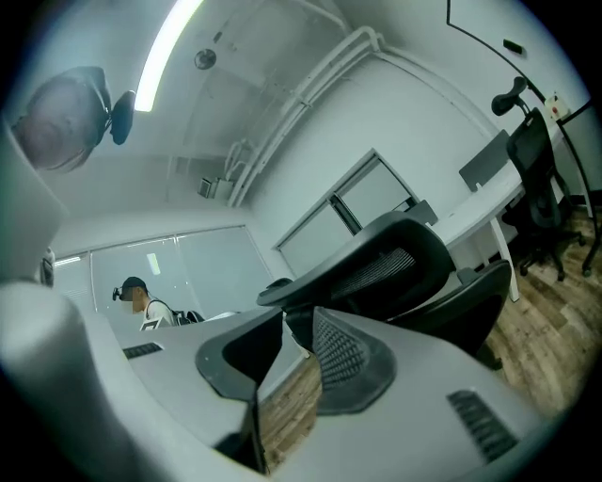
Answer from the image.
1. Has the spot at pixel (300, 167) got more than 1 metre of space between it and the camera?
yes
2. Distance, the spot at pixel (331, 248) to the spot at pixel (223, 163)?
2.78 metres
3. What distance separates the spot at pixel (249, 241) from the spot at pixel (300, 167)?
1.43 metres
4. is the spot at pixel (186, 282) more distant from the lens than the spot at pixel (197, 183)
no
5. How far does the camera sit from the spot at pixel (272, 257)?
2.41 metres
